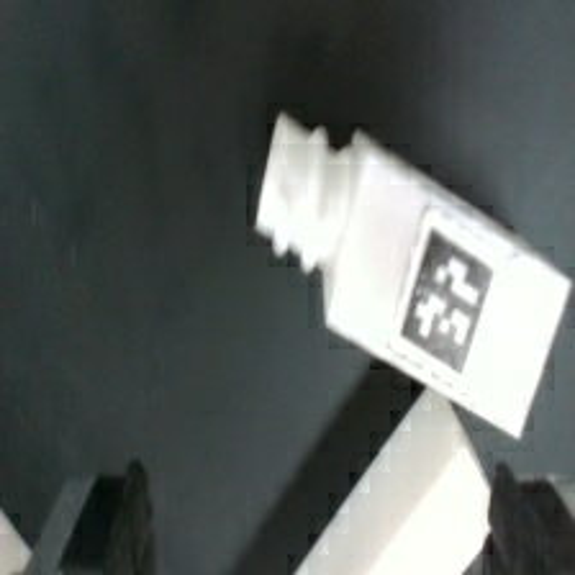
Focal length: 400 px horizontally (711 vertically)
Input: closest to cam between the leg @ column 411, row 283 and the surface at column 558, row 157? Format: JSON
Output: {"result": "leg @ column 411, row 283"}
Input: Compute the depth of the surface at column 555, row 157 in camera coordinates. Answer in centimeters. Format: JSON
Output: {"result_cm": 14.1}
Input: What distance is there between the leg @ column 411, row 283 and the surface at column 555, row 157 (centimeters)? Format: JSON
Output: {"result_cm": 6.5}
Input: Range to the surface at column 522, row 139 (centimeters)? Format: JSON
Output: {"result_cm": 14.0}
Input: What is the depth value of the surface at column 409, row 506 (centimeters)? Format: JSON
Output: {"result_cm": 13.5}
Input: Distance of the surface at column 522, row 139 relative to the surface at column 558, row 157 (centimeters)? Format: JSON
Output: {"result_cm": 1.3}
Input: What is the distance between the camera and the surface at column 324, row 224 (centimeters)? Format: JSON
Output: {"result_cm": 12.0}
